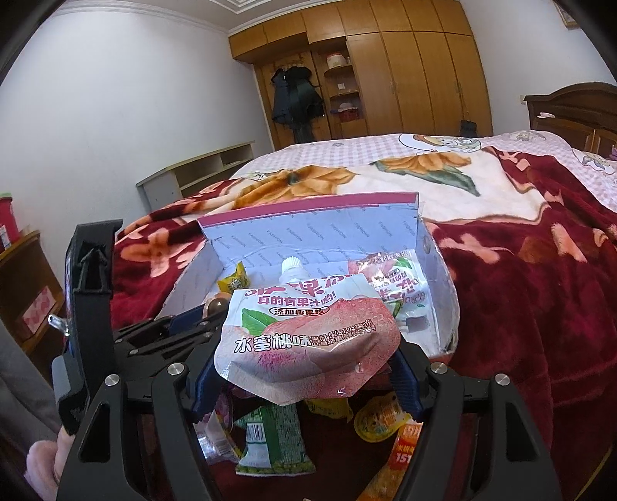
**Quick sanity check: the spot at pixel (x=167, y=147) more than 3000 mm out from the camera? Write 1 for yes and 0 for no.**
0

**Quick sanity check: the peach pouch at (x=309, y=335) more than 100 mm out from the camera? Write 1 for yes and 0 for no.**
0

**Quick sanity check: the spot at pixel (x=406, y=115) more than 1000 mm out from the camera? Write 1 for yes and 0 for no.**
1

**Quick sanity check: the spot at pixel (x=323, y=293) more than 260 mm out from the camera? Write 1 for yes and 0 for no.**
0

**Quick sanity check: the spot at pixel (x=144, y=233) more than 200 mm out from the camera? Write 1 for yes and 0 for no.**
1

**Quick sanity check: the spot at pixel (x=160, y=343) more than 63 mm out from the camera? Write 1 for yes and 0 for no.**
1

